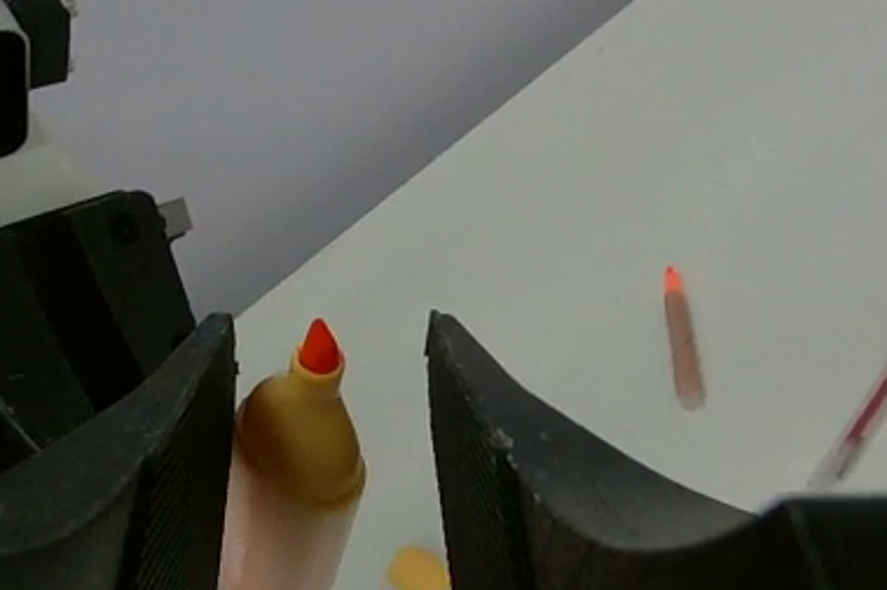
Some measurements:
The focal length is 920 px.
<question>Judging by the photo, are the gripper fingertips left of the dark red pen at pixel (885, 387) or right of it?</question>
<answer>left</answer>
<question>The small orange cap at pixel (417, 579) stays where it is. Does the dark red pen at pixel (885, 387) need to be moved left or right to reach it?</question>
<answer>left</answer>
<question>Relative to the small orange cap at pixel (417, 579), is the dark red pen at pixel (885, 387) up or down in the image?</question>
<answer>up</answer>
